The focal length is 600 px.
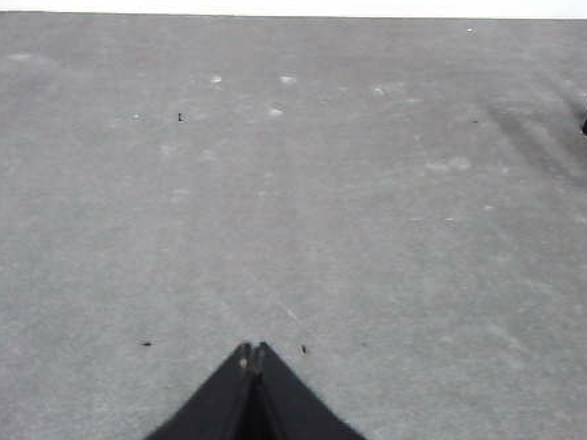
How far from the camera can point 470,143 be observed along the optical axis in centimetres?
47.1

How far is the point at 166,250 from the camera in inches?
13.28

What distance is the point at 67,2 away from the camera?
69.2 cm

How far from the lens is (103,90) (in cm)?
51.7

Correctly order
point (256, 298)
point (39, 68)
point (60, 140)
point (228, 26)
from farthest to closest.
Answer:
point (228, 26)
point (39, 68)
point (60, 140)
point (256, 298)

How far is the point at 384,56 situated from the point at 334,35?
7.9cm

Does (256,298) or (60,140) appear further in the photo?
(60,140)

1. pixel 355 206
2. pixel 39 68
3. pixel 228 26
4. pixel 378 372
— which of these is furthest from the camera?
pixel 228 26

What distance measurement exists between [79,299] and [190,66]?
0.33 m

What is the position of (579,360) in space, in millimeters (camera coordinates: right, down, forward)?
(132, 66, 290)

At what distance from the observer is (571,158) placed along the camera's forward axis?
18.17 inches

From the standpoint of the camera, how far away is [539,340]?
0.983 ft

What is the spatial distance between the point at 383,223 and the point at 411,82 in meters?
0.24

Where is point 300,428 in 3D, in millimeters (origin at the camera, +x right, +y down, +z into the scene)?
(1, 31, 91)

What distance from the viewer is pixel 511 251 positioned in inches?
14.13

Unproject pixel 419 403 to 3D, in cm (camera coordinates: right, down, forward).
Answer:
(5.4, 7.9, 26.1)

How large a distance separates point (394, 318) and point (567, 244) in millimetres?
131

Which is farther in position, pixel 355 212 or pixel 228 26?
pixel 228 26

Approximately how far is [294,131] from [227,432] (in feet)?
1.31

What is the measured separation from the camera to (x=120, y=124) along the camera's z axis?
465 millimetres

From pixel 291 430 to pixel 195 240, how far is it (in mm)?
263

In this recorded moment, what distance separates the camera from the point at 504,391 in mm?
271

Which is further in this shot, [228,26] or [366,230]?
[228,26]
